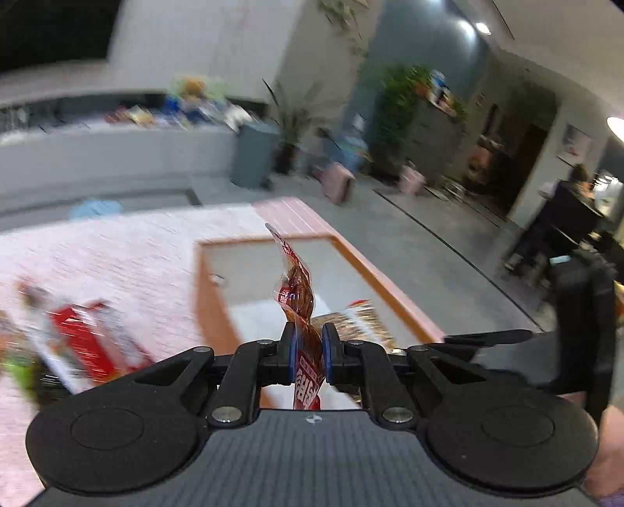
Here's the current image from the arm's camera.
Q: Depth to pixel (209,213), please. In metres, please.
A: The image puts pixel (209,213) at a depth of 0.59m.
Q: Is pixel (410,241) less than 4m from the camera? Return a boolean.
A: true
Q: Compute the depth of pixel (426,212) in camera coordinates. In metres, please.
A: The distance from the camera to pixel (426,212) comes out to 2.45m.
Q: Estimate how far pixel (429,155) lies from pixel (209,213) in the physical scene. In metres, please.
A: The real-world distance between pixel (209,213) and pixel (429,155) is approximately 2.89m.
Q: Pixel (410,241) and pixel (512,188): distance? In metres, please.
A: Measured point to point, pixel (410,241) and pixel (512,188) are 3.53m apart.
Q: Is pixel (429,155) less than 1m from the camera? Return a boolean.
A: false
